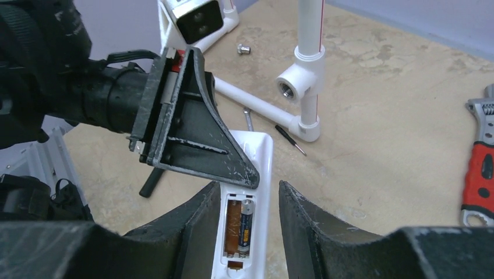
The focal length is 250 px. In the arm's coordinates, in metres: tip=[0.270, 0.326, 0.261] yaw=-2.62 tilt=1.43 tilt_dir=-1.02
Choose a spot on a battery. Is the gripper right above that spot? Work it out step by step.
Battery: pixel (247, 203)
Spot straight below the gripper: (271, 226)
Offset right in the image ≈ -0.016 m
Offset up in the image ≈ 0.015 m
Image right, in the arm's axes = (cos(yaw), sin(yaw)) = (cos(-2.62), sin(-2.62)) = (-0.867, -0.498)
Image up, in the arm's axes = (-sin(yaw), cos(yaw)) = (0.498, -0.867)
Move = offset right · image right + offset up · image up = -0.016 · (-0.867, -0.498) + 0.015 · (0.498, -0.867) = (0.021, -0.005) m
Target = tip + move = (0.270, 0.326) + (0.021, -0.005) = (0.291, 0.321) m
Length of the move = √(0.021² + (-0.005)²) = 0.022 m
Lined up (within 0.02 m)? 0.022 ≥ 0.02, so no
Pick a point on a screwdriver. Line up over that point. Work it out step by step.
Screwdriver: pixel (278, 128)
Spot straight below the gripper: (271, 226)
Offset right in the image ≈ -0.003 m
Offset up in the image ≈ 0.220 m
Image right, in the arm's axes = (cos(yaw), sin(yaw)) = (cos(-2.62), sin(-2.62)) = (-0.867, -0.498)
Image up, in the arm's axes = (-sin(yaw), cos(yaw)) = (0.498, -0.867)
Move = offset right · image right + offset up · image up = -0.003 · (-0.867, -0.498) + 0.220 · (0.498, -0.867) = (0.112, -0.189) m
Target = tip + move = (0.270, 0.326) + (0.112, -0.189) = (0.382, 0.137) m
Length of the move = √(0.112² + (-0.189)²) = 0.220 m
Lined up already (within 0.02 m)? 0.220 ≥ 0.02, so no
